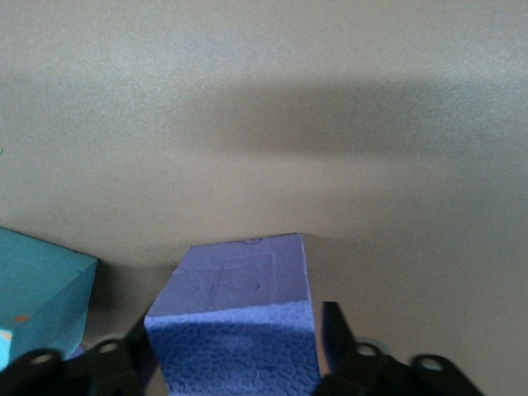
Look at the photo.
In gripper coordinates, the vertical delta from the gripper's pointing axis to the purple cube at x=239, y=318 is 1.0 in up.
